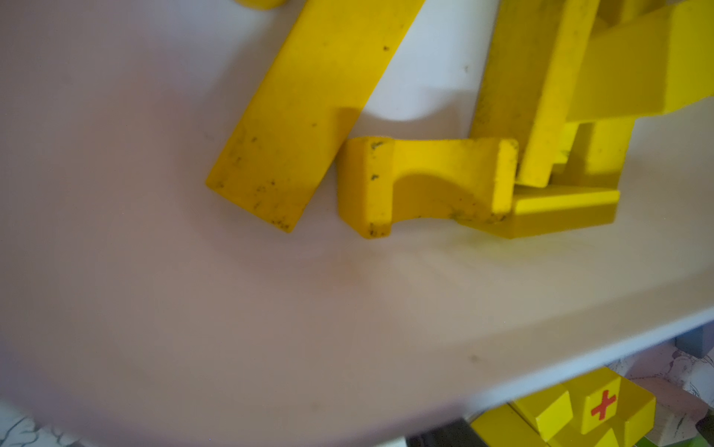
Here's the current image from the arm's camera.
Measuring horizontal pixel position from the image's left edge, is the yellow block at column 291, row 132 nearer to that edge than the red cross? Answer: yes
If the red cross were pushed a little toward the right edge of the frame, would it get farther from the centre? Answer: yes
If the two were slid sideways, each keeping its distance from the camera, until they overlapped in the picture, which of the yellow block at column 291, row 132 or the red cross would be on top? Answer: the yellow block
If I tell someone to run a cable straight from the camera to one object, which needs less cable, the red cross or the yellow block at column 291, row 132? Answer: the yellow block
